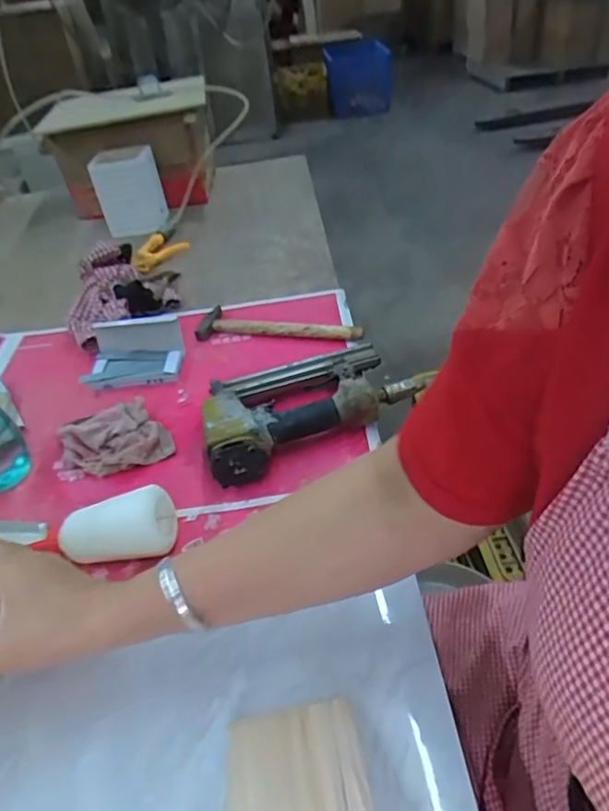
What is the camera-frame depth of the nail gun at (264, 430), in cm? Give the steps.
Edges: (204, 436), (434, 375)
True size across the line of sight ≈ 27.9 cm
Size in the image = √((434 - 204)² + (436 - 375)²) = 238 px
Focal length ≈ 550 px
Distance from the camera = focal length · true size / size in the image = 550 · 27.9 / 238 = 64.5 cm
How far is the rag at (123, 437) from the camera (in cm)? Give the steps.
Edges: (61, 468), (171, 434)
True size across the line of sight ≈ 13.8 cm
Size in the image = √((171 - 61)² + (468 - 434)²) = 115 px
Distance from the camera = focal length · true size / size in the image = 550 · 13.8 / 115 = 66.0 cm
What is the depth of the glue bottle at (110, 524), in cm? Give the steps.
Edges: (59, 551), (176, 511)
True size across the line of sight ≈ 12.0 cm
Size in the image = √((176 - 59)² + (551 - 511)²) = 124 px
Distance from the camera = focal length · true size / size in the image = 550 · 12.0 / 124 = 53.2 cm
